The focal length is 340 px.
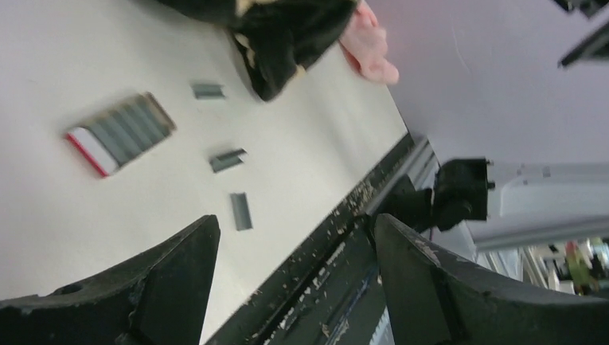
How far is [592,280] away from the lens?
1167 mm

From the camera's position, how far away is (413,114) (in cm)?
79.3

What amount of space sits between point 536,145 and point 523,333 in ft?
2.552

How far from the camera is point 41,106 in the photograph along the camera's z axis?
22.9 cm

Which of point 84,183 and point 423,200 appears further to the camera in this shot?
point 423,200

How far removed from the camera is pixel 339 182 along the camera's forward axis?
0.475m

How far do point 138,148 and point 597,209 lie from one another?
50.2cm

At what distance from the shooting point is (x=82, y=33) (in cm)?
26.5

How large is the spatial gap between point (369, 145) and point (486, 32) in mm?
340

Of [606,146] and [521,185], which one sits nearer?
[521,185]

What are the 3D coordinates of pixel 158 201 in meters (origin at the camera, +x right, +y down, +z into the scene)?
(-0.117, 0.024, 0.272)

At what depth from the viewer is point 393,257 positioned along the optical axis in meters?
0.119

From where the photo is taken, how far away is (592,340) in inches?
1.73

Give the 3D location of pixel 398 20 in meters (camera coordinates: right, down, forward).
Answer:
(0.198, -0.321, 0.731)

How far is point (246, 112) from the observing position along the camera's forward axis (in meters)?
0.375

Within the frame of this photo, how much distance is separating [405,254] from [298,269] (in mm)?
276

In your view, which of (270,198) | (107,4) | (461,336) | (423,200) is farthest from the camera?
(423,200)

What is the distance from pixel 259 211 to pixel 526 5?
61.7 centimetres

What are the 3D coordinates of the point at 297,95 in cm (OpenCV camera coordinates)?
(-1.0, -10.2, 45.9)

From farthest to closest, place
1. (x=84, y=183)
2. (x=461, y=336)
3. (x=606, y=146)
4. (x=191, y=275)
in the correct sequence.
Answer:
(x=606, y=146) > (x=84, y=183) > (x=191, y=275) > (x=461, y=336)

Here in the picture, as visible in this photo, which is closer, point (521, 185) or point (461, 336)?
point (461, 336)

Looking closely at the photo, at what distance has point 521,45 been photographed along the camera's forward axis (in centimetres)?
64.3

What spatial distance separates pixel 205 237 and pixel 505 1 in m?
0.726
